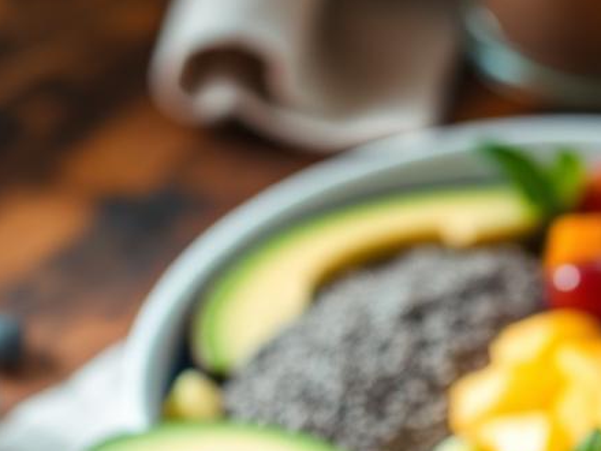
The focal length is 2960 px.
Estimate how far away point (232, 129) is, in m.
0.862
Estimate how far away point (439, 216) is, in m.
0.789
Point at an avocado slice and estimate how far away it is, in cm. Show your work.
Location: (336, 250)
Opposite edges: (193, 324), (510, 187)
Span in pixels = sqrt((510 - 193)^2 + (324 - 187)^2) = 345 px
Real span: about 9.0 cm
Distance from the camera = focal length * real span / span in pixels = 2960 * 9.0 / 345 = 77.2 cm
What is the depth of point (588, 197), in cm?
78.5
